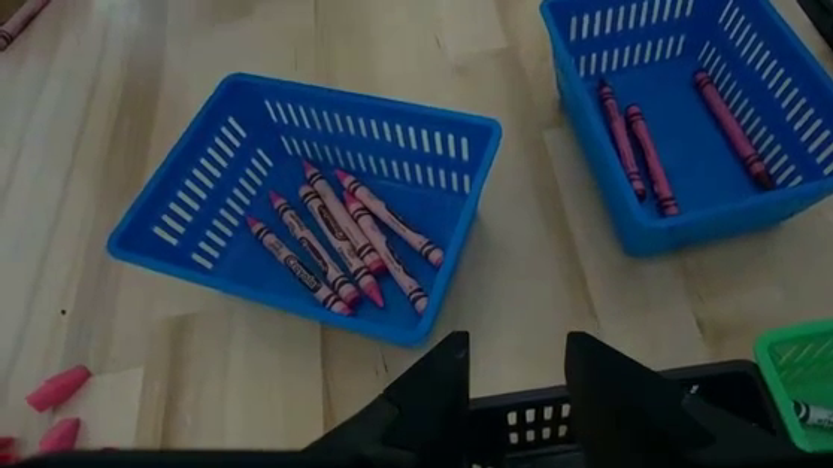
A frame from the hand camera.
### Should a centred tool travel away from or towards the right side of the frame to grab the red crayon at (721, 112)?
Towards.

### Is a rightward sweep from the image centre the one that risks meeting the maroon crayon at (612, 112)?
Yes.

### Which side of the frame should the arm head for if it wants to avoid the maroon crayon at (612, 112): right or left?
Left.

